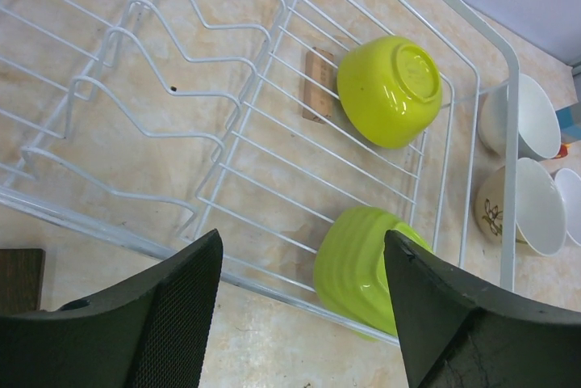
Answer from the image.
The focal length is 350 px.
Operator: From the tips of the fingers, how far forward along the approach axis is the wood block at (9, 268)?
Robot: 1.2 cm
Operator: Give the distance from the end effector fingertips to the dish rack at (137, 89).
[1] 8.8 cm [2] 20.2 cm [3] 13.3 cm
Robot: [2]
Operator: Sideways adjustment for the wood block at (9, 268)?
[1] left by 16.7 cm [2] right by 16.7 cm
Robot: [1]
